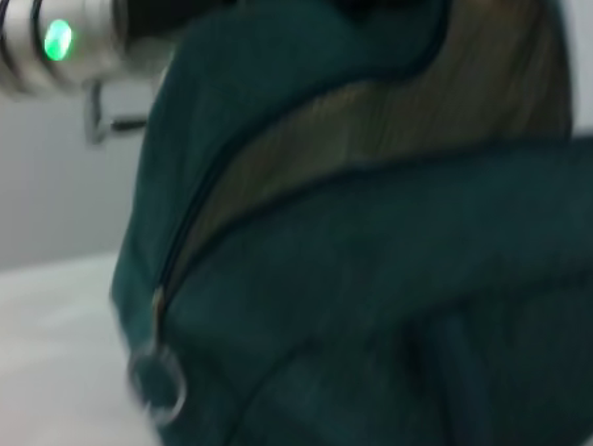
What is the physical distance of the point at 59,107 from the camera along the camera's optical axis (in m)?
1.262

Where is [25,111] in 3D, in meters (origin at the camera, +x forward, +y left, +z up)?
(1.242, 0.423, 0.175)

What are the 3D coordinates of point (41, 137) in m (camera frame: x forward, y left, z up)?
(1.261, 0.404, 0.136)

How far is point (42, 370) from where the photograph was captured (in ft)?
1.618

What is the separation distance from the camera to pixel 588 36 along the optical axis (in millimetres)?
570

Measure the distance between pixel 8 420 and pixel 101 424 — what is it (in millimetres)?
56

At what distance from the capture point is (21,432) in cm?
42.1

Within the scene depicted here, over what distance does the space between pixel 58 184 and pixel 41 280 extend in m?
0.677

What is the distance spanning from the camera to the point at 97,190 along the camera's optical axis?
1.322m

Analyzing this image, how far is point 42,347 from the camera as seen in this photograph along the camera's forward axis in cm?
52.5

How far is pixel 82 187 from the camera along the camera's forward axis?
1.310m

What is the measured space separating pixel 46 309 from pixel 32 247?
0.760 meters

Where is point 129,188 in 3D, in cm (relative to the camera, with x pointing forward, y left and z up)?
(134.5, 28.3, 5.8)

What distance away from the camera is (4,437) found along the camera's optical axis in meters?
0.420

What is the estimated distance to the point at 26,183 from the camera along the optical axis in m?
1.273

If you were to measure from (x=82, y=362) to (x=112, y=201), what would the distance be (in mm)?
866
